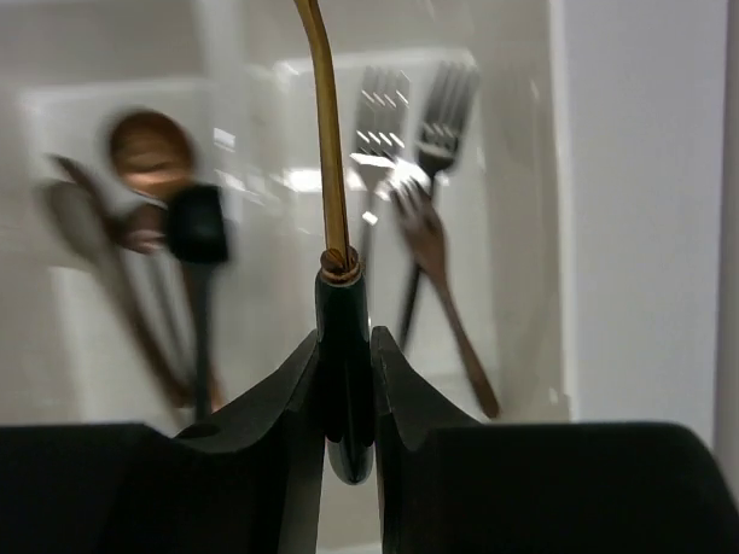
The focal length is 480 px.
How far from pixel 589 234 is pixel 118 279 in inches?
11.62

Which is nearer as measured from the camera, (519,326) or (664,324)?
(519,326)

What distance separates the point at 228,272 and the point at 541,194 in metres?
0.183

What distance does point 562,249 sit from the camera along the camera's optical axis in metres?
0.215

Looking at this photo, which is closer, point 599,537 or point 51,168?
point 599,537

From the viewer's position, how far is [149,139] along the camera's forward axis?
0.255 m

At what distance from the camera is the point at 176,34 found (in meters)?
0.219

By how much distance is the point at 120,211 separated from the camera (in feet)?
0.919

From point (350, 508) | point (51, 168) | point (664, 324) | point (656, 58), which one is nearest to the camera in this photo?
point (350, 508)

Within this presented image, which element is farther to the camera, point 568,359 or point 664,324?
point 664,324

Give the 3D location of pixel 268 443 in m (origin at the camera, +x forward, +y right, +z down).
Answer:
(0.064, -0.014, 0.022)

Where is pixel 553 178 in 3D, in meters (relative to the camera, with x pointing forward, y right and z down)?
(0.214, 0.083, -0.045)

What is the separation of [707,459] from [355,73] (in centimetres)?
28.3

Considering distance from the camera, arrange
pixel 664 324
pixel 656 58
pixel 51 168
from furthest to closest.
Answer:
pixel 664 324, pixel 656 58, pixel 51 168

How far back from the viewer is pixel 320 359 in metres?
0.116

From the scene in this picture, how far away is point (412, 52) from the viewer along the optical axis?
0.275 metres

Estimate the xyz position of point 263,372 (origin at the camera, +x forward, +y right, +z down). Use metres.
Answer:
(0.302, -0.067, 0.060)

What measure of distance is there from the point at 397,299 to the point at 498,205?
0.083m

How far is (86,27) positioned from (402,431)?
0.758ft

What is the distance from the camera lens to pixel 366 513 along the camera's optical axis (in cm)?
25.5

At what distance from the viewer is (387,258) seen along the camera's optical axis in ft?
0.974

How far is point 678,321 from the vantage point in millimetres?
321

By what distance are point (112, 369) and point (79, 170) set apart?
4.83 inches
